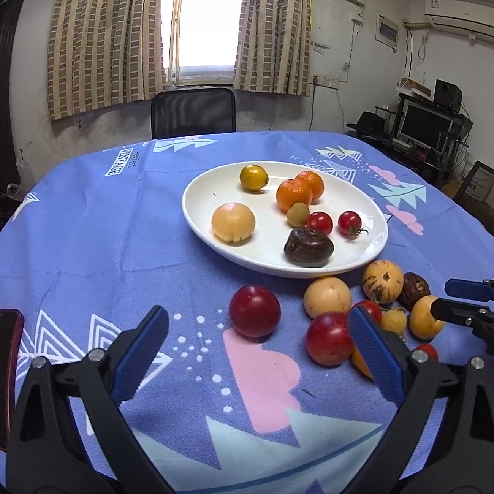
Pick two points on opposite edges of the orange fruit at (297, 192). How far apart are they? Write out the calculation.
Physical size ≈ 4.6 cm
Edge pixels: (276, 199), (311, 188)
Apparent size = √((311 - 276)² + (199 - 188)²) = 37 px
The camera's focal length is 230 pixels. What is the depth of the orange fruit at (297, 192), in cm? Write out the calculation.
Depth = focal length × physical size / apparent size = 230 × 4.6 / 37 = 28.6 cm
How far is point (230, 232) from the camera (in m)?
0.231
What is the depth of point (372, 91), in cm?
136.0
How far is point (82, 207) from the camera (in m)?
0.286
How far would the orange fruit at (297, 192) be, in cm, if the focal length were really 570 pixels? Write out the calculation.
Depth = focal length × physical size / apparent size = 570 × 4.6 / 37 = 70.9 cm
